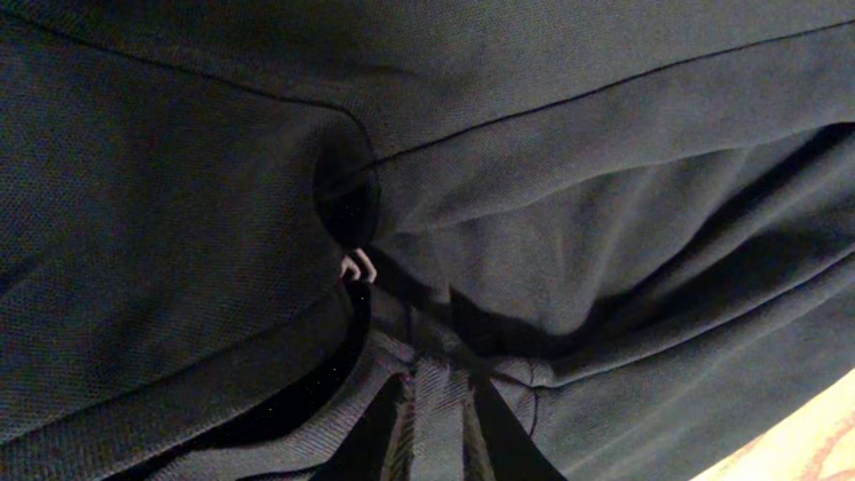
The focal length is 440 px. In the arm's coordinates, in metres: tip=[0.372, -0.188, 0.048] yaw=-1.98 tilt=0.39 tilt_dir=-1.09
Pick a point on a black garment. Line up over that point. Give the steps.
Black garment: at (577, 161)
Where the gripper would land: (412, 365)
Offset right in the image ≈ 0.058 m
Offset up in the image ≈ 0.052 m
Image right, in the arm's axes = (cos(yaw), sin(yaw)) = (cos(-1.98), sin(-1.98)) = (-0.398, -0.917)
Image up, in the arm's axes = (-sin(yaw), cos(yaw)) = (0.917, -0.398)
Move = offset right · image right + offset up · image up = 0.058 · (-0.398, -0.917) + 0.052 · (0.917, -0.398) = (0.025, -0.074) m
New position = tip + move = (0.372, -0.188) + (0.025, -0.074) = (0.397, -0.262) m
Length of the move = √(0.025² + (-0.074)²) = 0.078 m
Already lined up (within 0.02 m)? 0.078 ≥ 0.02, so no
